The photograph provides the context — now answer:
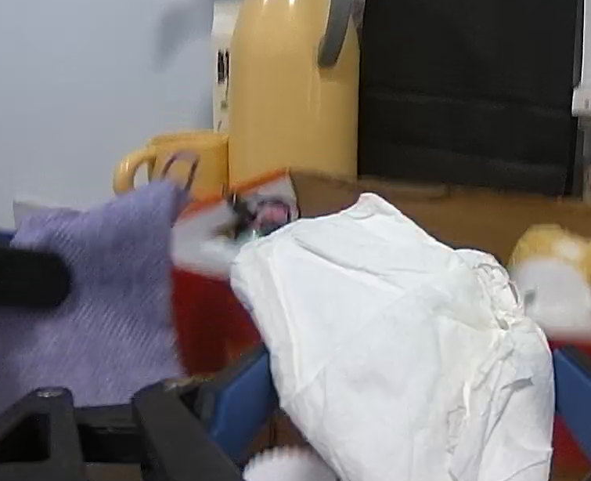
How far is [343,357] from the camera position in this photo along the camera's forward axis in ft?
0.410

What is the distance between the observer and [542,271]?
323 millimetres

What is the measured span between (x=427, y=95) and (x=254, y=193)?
0.281 metres

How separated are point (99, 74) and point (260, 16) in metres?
0.626

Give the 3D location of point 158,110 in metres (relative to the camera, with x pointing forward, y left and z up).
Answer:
(0.998, 0.249, 0.225)

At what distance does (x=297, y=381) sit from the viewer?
12.3cm

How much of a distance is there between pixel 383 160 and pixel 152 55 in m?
0.525

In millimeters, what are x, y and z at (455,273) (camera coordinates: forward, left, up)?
(137, -38, -8)

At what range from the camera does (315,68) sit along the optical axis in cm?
54.7

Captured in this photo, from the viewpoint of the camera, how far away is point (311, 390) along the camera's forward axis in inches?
4.78

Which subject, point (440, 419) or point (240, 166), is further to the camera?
point (240, 166)

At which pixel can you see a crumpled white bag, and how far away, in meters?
(407,341), 0.125 meters

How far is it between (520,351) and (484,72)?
530mm

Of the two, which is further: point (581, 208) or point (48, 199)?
point (48, 199)

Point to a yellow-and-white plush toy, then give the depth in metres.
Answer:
[581, 269], 0.327 metres

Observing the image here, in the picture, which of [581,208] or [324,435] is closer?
[324,435]

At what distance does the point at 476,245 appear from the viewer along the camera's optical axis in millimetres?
438

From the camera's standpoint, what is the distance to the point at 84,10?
104.6cm

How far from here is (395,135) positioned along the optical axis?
65.9cm
